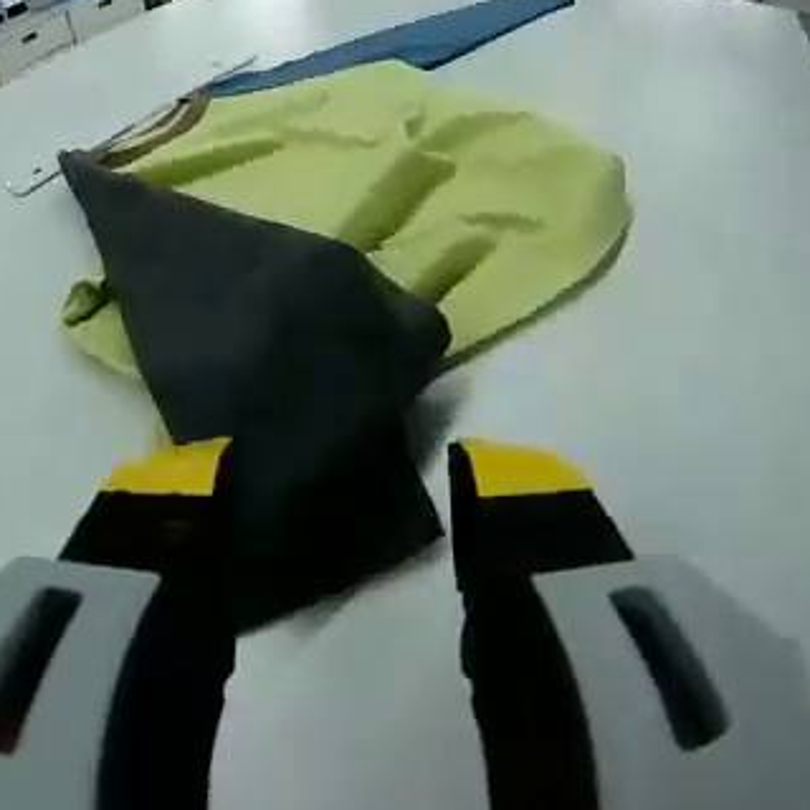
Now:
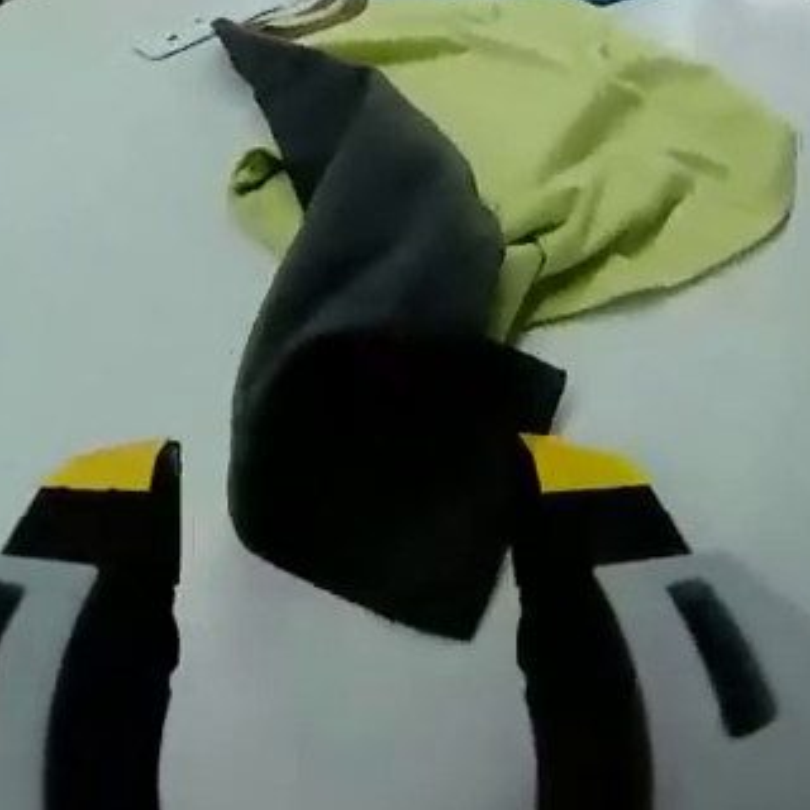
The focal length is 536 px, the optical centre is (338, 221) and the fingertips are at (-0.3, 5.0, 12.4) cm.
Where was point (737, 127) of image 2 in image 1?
[551, 173]
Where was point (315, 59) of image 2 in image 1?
[134, 186]
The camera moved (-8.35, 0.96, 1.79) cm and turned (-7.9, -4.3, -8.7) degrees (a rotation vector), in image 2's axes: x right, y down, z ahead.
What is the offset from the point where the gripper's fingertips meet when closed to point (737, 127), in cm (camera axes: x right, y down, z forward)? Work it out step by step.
Match in image 1: (551, 173)
Lens distortion: too large to triangulate
Depth by eye ≈ 23.2 cm
Right of the camera ≈ 22.2 cm
Down from the camera ≈ -5.2 cm
From the fingertips = (right, down, depth) - fingertips = (22.2, -5.2, 23.2) - (-0.3, 5.0, 12.4) = (22.5, -10.2, 10.8) cm
Between the fingers? no
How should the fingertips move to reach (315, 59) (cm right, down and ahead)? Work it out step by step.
Match in image 1: (134, 186)
Lens distortion: too large to triangulate
Depth by eye ≈ 29.2 cm
Right of the camera ≈ -1.3 cm
Down from the camera ≈ -9.1 cm
From the fingertips = (right, down, depth) - fingertips = (-1.3, -9.1, 29.2) - (-0.3, 5.0, 12.4) = (-1.0, -14.1, 16.8) cm
Between the fingers? no
